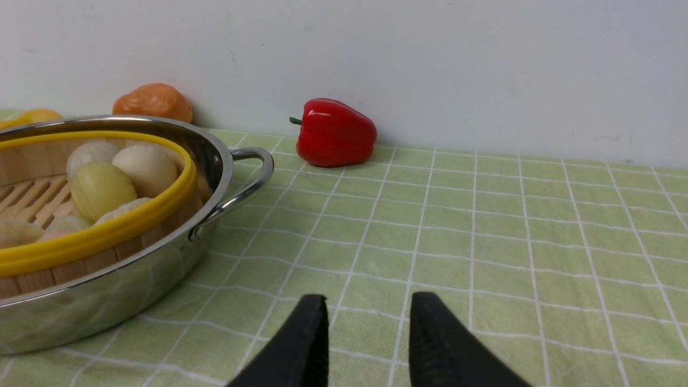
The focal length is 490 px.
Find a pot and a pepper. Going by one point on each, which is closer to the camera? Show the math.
Pot: at (58, 315), depth ≈ 30.0 cm
Pepper: at (337, 135), depth ≈ 53.1 cm
Comparison: 30.0 < 53.1
Closer to the camera: pot
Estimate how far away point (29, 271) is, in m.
0.287
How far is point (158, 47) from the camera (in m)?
0.603
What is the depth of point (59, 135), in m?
0.455
